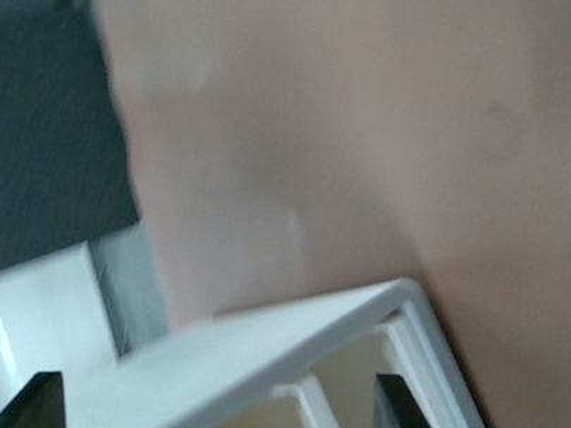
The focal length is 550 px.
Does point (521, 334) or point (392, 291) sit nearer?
point (521, 334)

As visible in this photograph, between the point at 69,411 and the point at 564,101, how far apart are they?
35.6 centimetres

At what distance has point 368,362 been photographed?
0.30m

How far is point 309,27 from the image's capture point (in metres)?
0.33

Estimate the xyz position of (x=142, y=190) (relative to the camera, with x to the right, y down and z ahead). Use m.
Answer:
(-0.175, -0.029, 0.656)

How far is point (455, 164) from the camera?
27.4cm

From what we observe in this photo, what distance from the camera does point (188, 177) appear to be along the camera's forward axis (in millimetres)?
535

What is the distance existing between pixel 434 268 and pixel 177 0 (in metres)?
0.30

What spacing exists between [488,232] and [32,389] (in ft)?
0.71

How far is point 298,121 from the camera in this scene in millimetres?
365

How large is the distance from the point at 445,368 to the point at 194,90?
301 millimetres

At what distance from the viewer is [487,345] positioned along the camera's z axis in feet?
0.97

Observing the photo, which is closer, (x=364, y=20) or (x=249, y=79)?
(x=364, y=20)

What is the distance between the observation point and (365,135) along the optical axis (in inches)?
12.49

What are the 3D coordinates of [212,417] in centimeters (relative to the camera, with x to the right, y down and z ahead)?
(-3.2, 9.0, 24.1)

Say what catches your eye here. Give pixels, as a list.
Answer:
- cabinet (263,417)

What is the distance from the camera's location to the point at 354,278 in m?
0.37

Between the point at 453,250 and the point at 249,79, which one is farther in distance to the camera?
the point at 249,79
